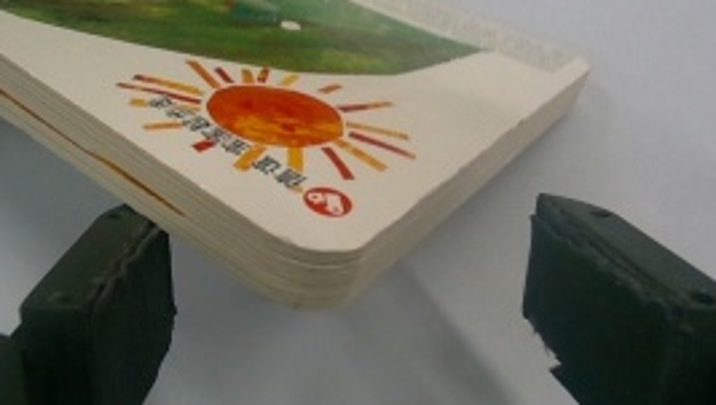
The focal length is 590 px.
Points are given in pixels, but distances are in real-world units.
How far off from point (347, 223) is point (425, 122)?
0.036 meters

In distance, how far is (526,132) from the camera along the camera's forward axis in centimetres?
12.5

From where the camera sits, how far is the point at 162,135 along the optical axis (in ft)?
0.269

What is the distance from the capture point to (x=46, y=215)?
157 mm

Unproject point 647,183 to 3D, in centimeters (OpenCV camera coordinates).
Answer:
(7.2, -0.5, 15.3)

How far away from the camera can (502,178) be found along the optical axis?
15.5cm

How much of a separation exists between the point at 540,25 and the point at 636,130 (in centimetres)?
4.9

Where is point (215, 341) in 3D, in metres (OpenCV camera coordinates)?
(-0.033, 0.032, 0.133)

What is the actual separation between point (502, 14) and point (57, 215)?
0.151 m

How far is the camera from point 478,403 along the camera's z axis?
0.123m

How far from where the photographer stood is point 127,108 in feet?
0.281

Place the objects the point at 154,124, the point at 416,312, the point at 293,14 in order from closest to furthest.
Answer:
the point at 154,124, the point at 416,312, the point at 293,14

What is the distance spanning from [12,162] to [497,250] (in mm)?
144

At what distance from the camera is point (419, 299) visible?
5.39 inches

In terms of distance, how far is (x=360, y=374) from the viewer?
0.127 m

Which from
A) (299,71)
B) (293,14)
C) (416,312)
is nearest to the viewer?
(299,71)

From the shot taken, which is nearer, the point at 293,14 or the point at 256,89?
the point at 256,89

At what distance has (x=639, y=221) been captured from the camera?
146 millimetres

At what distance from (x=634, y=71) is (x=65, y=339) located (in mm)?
168

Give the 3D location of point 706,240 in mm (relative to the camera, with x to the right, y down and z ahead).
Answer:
(80, 9, 143)

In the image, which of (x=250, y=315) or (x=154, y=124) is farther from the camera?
(x=250, y=315)

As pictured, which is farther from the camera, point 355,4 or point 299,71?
point 355,4

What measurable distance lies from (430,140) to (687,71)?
11.4 cm
